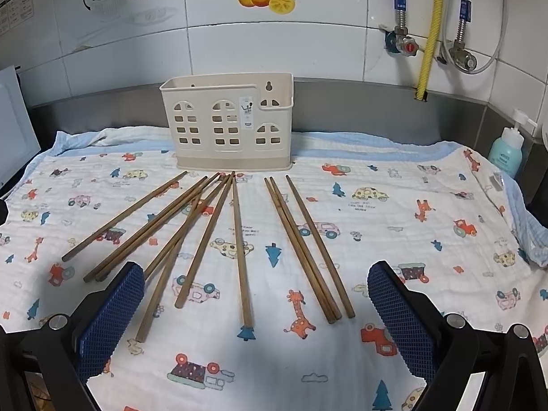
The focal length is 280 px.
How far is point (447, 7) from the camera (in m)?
0.33
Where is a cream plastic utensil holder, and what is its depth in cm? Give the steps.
Pixel: (228, 121)
Edges: (168, 122), (291, 122)
Apparent size = 291 - 168 = 123 px
True size ≈ 18.8 cm
Depth = focal length * true size / apparent size = 280 * 18.8 / 123 = 42.8 cm
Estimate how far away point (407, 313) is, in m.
0.07
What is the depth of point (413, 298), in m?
0.08
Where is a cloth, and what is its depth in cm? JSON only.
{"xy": [312, 392], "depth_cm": 17.9}
